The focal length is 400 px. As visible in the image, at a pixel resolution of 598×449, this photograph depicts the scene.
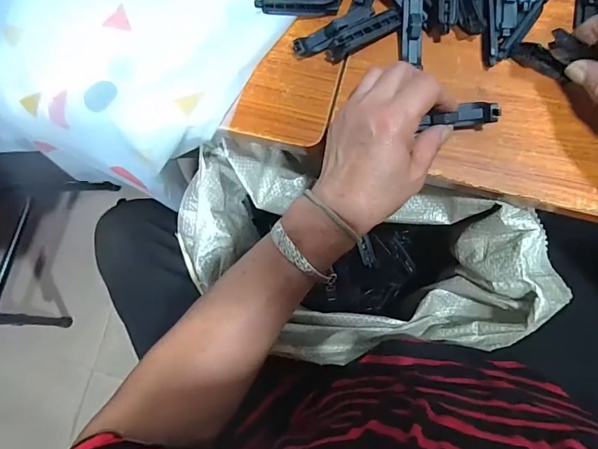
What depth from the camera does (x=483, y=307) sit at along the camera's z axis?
42.6 cm

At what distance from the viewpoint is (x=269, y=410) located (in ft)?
1.340

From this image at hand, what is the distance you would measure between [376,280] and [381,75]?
1.106 feet

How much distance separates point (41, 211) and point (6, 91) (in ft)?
2.446

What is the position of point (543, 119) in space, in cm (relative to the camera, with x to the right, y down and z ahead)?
(20.7, -8.9, 31.0)

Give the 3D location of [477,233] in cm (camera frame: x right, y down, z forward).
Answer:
(18.0, 0.9, 38.4)

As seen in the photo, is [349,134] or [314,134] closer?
[349,134]

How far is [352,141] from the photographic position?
27.8 centimetres

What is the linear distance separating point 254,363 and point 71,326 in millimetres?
900

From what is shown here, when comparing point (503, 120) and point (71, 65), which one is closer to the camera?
point (503, 120)

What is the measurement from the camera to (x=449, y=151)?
1.054 feet

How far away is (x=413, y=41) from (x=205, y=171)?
0.816 ft

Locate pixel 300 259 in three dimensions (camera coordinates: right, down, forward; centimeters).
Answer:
(0.3, 2.3, 28.5)

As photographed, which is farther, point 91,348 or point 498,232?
point 91,348

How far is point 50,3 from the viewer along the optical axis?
37.8 centimetres

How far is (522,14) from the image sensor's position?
306 mm

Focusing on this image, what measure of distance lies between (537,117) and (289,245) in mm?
235

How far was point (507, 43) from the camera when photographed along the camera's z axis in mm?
309

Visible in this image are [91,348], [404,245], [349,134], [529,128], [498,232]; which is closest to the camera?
[349,134]

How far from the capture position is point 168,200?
0.471m

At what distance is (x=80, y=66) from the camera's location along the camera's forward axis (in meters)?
0.380

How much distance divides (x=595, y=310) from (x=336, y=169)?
1.063ft

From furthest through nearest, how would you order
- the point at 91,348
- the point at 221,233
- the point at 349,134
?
1. the point at 91,348
2. the point at 221,233
3. the point at 349,134
